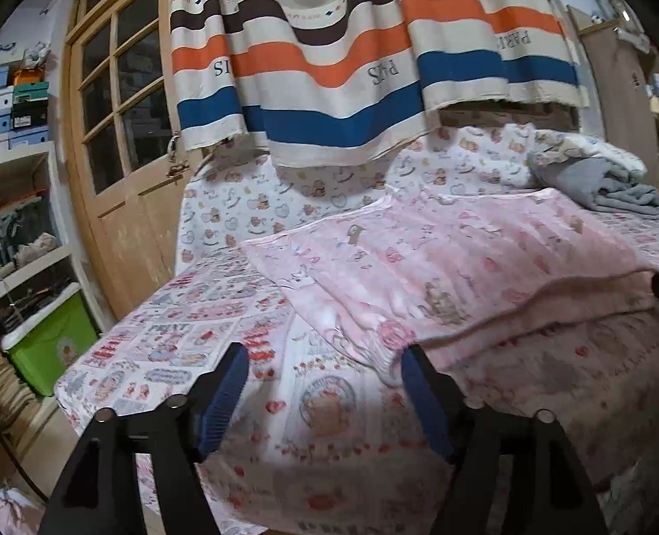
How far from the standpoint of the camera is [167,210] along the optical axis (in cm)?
78.7

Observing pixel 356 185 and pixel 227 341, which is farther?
pixel 356 185

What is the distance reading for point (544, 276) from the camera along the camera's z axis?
0.16 meters

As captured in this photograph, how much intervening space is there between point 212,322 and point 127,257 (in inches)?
38.32

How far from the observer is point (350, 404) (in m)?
0.12

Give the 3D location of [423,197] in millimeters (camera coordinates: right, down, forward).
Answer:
(151, -113, 410)

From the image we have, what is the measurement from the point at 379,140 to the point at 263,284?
1.165ft

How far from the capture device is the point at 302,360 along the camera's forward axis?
148 millimetres

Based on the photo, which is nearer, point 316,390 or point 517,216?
point 316,390

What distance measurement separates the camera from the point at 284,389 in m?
0.13

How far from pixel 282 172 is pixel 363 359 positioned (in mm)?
489

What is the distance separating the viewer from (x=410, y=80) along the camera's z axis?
0.43 metres

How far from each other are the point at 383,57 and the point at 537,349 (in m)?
0.53

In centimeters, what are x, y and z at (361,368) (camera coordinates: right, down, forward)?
(1.7, 5.3, 13.5)

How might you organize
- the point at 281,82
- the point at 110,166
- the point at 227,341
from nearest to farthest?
the point at 227,341, the point at 281,82, the point at 110,166

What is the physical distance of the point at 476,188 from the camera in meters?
0.51

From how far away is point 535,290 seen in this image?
14.8 centimetres

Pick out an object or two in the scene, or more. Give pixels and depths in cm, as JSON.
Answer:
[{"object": "patterned bed sheet", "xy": [201, 348], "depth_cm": 17.8}, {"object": "striped cloth", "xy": [346, 70], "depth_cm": 40.2}]
